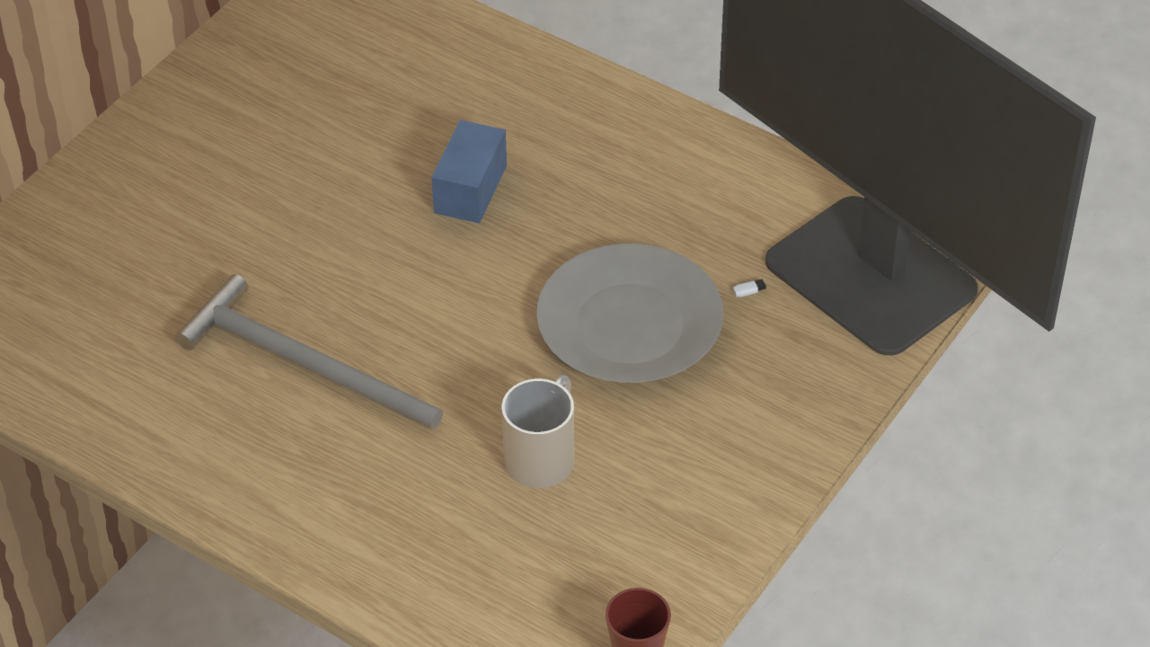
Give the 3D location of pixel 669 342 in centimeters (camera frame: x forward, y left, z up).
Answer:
(302.2, -11.2, -2.3)

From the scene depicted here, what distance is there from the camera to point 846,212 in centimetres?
315.3

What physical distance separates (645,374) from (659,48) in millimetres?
1709

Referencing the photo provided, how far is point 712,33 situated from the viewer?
15.143 ft

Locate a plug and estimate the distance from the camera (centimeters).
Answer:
(748, 288), 307.1 centimeters

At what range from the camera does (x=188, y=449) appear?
2.92 metres

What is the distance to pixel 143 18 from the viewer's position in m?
3.28

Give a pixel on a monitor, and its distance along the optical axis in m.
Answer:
(912, 160), 2.899 m

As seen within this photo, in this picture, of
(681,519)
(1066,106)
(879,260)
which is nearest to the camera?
(1066,106)

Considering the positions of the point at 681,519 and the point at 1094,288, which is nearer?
the point at 681,519

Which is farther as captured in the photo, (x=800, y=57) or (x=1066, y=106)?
(x=800, y=57)

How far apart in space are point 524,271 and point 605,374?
0.20m

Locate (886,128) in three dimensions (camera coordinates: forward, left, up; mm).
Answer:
(2905, -352, 221)

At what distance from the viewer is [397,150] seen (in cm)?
324.5

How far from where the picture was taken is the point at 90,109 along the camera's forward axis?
128.65 inches

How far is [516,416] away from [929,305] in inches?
20.75

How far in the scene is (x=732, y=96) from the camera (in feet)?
10.22

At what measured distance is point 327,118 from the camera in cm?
328.5

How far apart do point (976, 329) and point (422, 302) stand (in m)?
1.35
